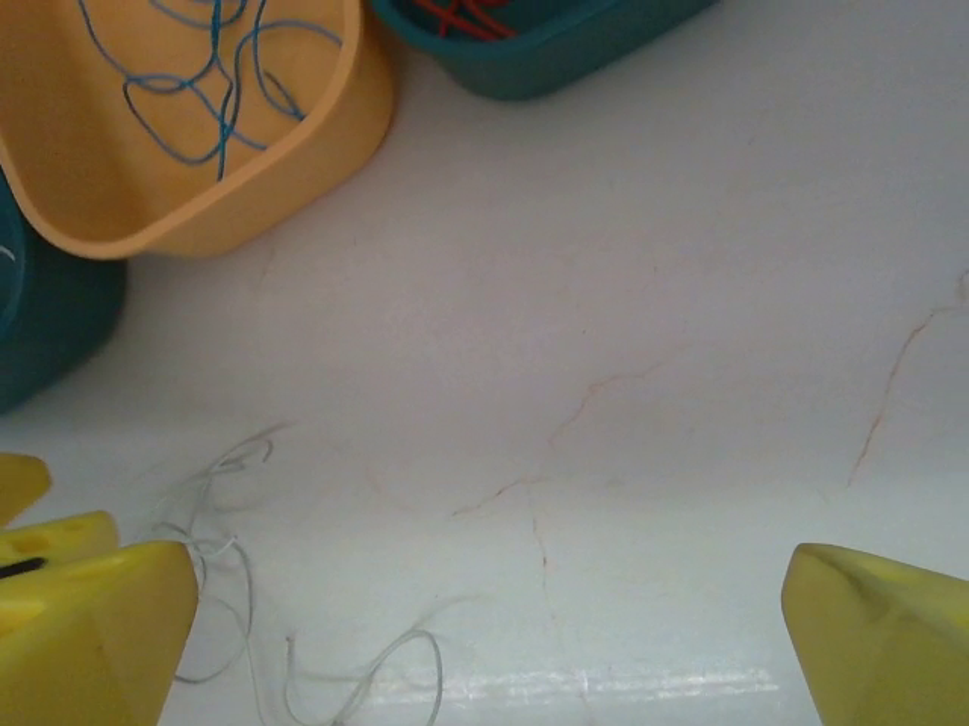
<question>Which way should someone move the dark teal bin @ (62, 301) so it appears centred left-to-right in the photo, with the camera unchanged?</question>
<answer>right</answer>
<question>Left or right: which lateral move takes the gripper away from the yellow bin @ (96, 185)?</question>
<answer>right</answer>
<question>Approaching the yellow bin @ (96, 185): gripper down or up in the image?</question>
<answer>up</answer>
